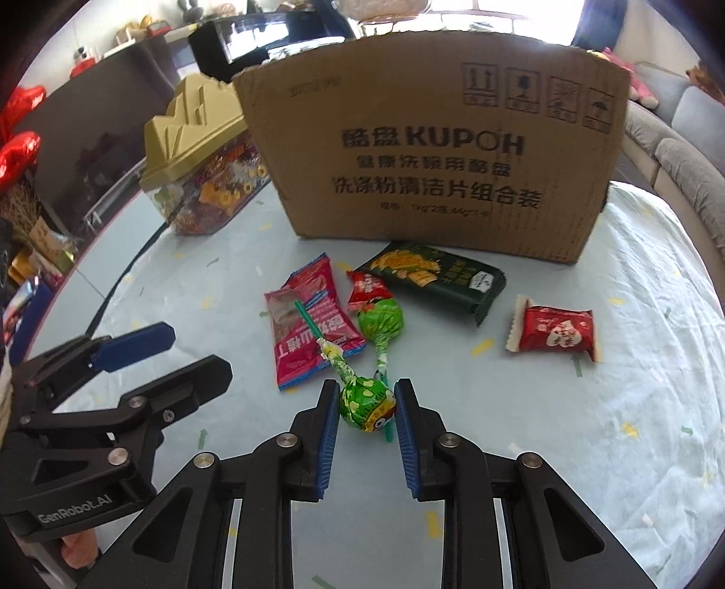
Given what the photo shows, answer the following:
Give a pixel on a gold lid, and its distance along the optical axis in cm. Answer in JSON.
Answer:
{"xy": [198, 136], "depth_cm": 21.3}

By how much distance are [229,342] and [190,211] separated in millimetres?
185

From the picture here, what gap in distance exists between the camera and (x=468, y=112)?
105 mm

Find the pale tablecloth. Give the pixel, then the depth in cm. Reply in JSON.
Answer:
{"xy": [588, 431], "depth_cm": 10.3}

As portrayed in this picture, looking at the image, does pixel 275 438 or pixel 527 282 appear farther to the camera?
pixel 527 282

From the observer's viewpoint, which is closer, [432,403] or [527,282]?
[432,403]

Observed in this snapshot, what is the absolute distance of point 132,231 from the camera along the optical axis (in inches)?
31.50

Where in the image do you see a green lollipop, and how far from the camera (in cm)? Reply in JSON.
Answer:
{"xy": [367, 404], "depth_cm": 10.2}

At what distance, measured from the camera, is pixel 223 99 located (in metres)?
0.227

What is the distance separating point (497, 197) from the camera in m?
0.143

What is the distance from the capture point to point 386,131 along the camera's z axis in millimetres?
129

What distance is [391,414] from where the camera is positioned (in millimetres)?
109

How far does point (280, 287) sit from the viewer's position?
204mm

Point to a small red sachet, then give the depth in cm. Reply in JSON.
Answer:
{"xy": [364, 288], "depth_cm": 16.8}

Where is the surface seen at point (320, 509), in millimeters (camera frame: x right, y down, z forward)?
(-22, 97, 111)

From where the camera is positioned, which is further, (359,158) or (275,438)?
(359,158)

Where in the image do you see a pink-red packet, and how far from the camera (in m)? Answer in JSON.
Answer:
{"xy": [295, 349], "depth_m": 0.154}

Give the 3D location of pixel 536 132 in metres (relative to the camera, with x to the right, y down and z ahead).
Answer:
(0.086, -0.090, 0.100)

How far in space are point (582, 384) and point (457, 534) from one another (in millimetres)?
127

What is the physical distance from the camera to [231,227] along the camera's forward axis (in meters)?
0.274

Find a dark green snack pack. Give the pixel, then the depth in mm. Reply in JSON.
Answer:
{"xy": [436, 276], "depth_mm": 155}

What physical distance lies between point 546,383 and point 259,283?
0.211m

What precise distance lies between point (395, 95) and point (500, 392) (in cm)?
16.2
